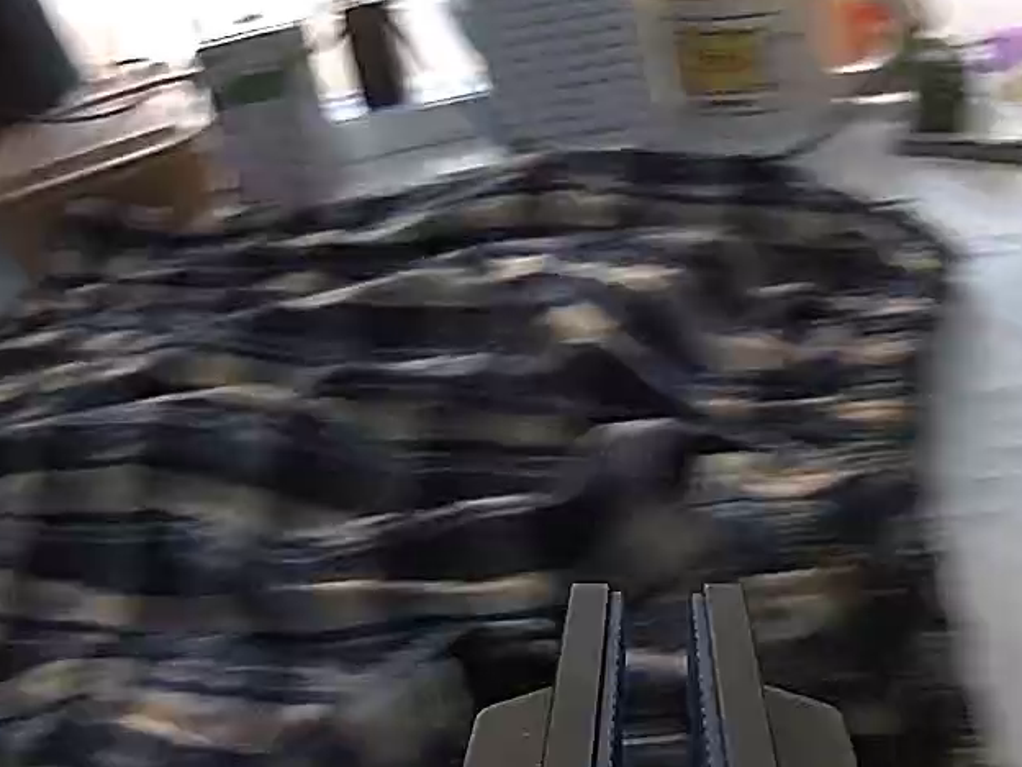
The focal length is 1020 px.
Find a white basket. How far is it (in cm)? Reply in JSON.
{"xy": [556, 20], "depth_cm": 49.2}
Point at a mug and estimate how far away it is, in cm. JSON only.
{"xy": [746, 64], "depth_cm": 49.7}
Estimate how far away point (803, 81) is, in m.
0.506
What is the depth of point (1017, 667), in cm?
22.3
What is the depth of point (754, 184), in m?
0.387
